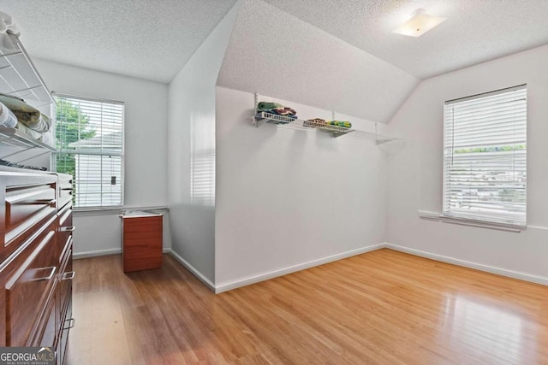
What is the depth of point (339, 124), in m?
3.375
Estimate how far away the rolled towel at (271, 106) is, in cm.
277.5
